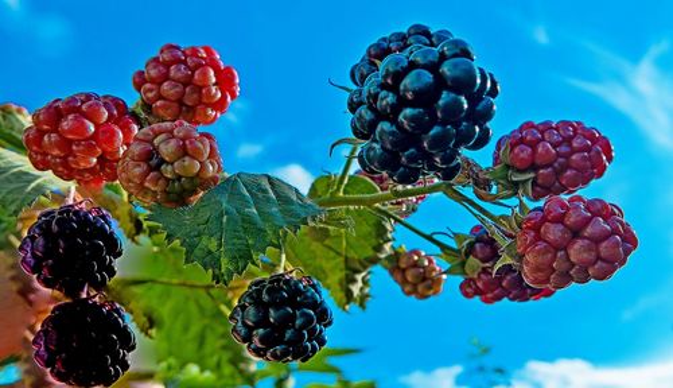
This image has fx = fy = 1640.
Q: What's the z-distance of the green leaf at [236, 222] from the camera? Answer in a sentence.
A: That's 28 centimetres.
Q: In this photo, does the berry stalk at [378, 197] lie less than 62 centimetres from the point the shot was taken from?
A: Yes.
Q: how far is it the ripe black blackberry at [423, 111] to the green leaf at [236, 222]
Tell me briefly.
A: 4 centimetres or so.
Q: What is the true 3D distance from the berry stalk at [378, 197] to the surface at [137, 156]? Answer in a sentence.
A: That's roughly 5 centimetres.
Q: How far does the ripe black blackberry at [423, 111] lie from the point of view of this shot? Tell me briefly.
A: Somewhere near 27 centimetres.
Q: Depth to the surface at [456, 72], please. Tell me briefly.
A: 27 centimetres from the camera.
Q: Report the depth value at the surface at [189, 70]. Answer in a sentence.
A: It's about 30 centimetres away.
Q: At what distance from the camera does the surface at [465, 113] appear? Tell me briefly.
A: 27 centimetres.
